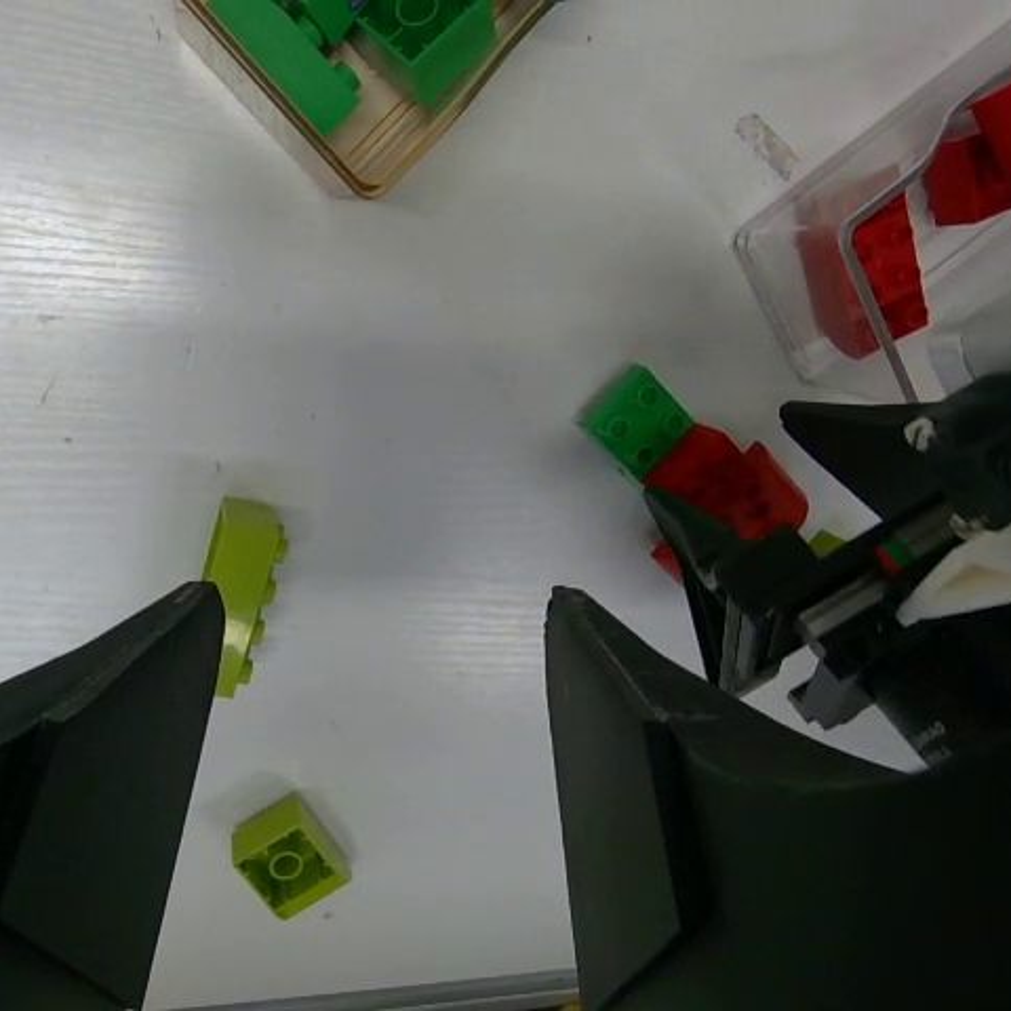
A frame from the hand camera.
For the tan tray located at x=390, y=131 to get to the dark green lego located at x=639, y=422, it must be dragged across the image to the right.
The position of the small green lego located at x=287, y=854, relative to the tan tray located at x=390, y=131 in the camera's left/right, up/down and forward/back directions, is 2 in to the left, 10 in down and 2 in forward.
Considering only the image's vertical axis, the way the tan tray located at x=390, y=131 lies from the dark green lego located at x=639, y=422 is up.
